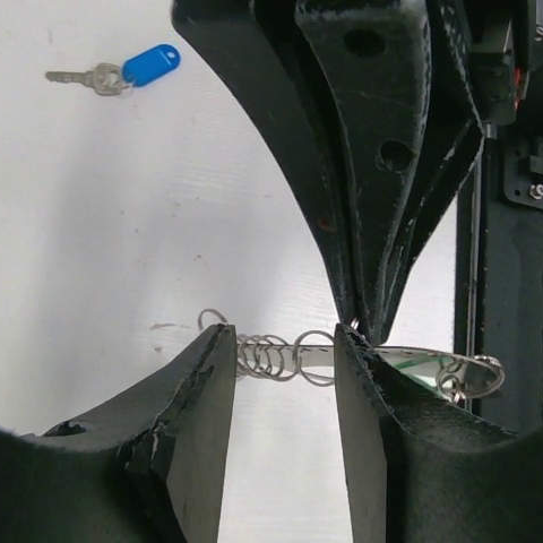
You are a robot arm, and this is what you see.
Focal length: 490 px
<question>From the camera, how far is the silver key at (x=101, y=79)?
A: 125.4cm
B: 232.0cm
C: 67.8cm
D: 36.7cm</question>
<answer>D</answer>
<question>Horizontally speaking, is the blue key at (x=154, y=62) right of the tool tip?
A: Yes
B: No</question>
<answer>B</answer>
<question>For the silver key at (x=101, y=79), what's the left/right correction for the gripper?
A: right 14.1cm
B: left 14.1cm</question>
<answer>B</answer>
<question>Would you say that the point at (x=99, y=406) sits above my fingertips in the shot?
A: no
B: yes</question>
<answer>A</answer>
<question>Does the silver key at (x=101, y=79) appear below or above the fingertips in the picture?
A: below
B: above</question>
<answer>B</answer>
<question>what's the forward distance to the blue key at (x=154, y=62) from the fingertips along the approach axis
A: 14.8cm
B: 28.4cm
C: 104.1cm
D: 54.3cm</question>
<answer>B</answer>
